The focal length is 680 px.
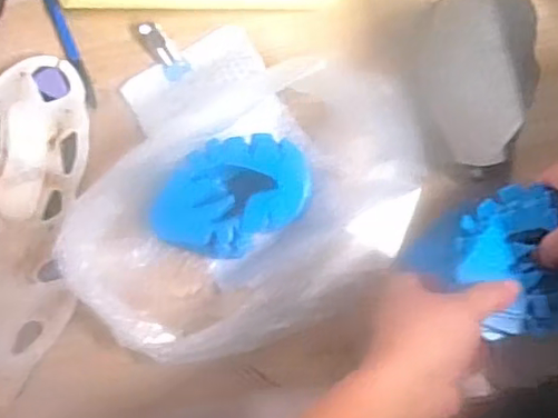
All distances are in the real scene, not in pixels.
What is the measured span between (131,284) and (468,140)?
288 mm

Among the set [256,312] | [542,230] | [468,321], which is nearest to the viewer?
[468,321]

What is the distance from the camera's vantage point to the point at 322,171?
0.58 m

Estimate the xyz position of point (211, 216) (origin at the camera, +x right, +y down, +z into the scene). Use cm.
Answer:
(-5.2, 0.6, 52.5)

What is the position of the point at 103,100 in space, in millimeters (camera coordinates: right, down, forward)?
(-158, -97, 606)

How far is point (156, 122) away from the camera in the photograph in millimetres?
568

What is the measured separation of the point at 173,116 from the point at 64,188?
114 mm

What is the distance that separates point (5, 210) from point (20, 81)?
11.2 cm

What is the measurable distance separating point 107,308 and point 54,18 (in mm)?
267

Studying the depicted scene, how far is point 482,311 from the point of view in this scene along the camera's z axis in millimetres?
426

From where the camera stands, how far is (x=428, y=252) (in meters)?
0.55

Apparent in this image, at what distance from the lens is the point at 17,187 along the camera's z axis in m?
0.58

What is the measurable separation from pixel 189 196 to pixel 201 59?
13.7 cm

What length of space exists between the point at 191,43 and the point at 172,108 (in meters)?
0.07

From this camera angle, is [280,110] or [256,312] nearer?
[256,312]

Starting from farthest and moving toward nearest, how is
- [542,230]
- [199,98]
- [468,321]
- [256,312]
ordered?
[199,98], [256,312], [542,230], [468,321]

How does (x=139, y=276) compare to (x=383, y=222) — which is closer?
(x=383, y=222)

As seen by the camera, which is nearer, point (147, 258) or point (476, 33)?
point (476, 33)

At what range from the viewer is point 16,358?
0.57m

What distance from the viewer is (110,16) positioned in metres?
0.60

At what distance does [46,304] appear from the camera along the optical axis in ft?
1.89

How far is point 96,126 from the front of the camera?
606 millimetres

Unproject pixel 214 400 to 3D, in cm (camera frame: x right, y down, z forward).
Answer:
(-5.6, 16.6, 58.8)
